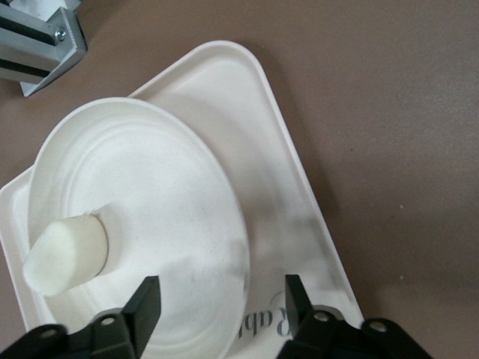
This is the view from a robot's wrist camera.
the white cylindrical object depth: 0.202 m
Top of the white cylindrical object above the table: 0.055 m
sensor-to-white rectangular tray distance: 0.185 m
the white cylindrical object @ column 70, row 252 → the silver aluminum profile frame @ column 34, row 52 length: 0.154 m
